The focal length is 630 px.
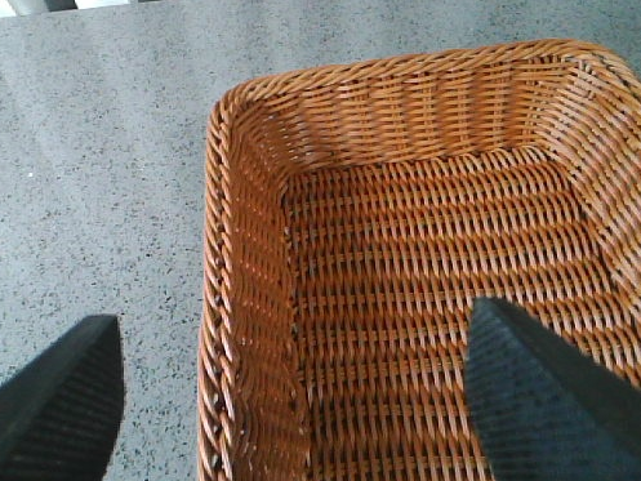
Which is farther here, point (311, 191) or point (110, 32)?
point (110, 32)

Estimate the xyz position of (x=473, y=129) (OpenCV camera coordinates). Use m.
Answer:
(0.097, -0.070, 0.396)

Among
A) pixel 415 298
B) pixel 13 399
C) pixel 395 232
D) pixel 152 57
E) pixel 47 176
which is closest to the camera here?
pixel 13 399

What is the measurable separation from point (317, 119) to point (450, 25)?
187 millimetres

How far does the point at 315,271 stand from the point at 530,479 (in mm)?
271

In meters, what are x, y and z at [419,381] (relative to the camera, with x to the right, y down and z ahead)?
(0.049, 0.069, 0.321)

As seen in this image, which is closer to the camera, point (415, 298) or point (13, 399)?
point (13, 399)

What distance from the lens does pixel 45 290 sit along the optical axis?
14.89 inches

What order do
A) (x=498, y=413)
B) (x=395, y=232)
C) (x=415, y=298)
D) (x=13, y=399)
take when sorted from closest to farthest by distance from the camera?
(x=13, y=399)
(x=498, y=413)
(x=415, y=298)
(x=395, y=232)

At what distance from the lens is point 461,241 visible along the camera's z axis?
1.194ft

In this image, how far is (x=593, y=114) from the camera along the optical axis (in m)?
0.368

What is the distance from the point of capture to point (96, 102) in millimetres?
478

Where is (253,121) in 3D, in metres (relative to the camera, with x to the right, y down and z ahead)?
(-0.041, -0.072, 0.380)

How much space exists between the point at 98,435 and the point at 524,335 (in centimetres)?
6.6

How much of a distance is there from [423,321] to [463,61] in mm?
158

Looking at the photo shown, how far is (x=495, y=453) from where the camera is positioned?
0.344 feet

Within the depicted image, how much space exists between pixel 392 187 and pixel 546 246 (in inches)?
3.71

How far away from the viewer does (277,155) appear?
394 mm

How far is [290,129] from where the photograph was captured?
391 mm

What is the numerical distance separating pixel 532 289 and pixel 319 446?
138 millimetres

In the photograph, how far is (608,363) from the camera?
31.7cm

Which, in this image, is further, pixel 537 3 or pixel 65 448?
pixel 537 3

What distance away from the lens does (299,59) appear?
49.2 cm
